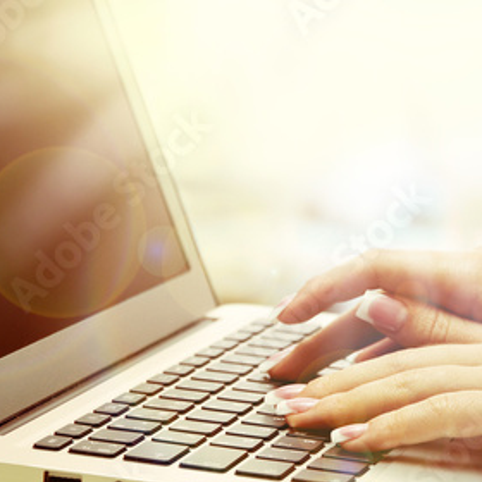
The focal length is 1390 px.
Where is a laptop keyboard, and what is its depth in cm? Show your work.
Pixel: (216, 417)
Edges: (43, 438), (377, 455)
Apparent size = √((377 - 43)² + (455 - 438)²) = 334 px
True size ≈ 11.4 cm
Depth = focal length × true size / apparent size = 1390 × 11.4 / 334 = 47.4 cm
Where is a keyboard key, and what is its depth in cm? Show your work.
Pixel: (212, 458)
Edges: (179, 463), (247, 455)
Apparent size = √((247 - 179)² + (463 - 455)²) = 68 px
True size ≈ 2.2 cm
Depth = focal length × true size / apparent size = 1390 × 2.2 / 68 = 45.0 cm
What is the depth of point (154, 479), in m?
0.43
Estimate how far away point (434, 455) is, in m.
0.46
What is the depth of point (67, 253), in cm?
55.8
